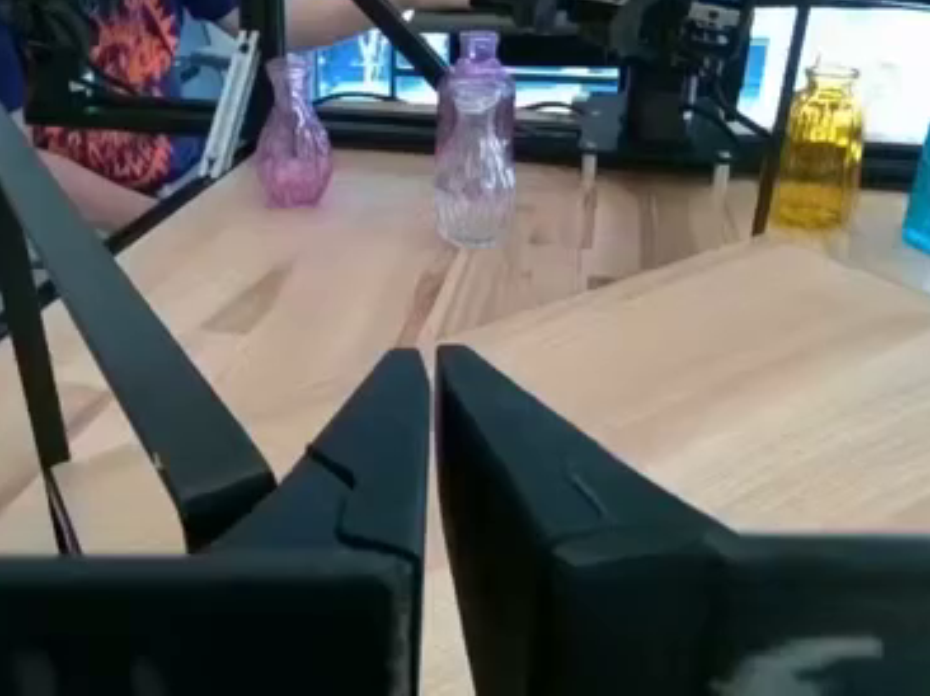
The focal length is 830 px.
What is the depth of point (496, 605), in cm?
7.3
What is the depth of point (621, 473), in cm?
6.9
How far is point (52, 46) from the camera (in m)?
0.86
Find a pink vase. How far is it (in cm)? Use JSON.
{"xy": [296, 151], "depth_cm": 63.7}
